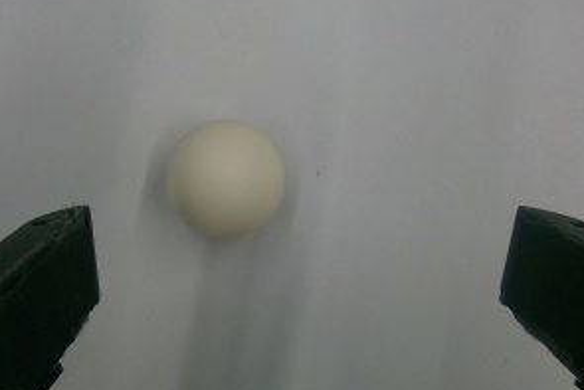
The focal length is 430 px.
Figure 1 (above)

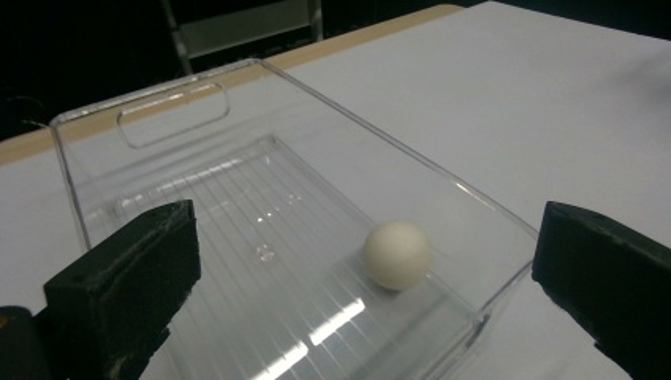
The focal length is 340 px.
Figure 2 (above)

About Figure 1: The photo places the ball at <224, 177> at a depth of 13.3 cm.
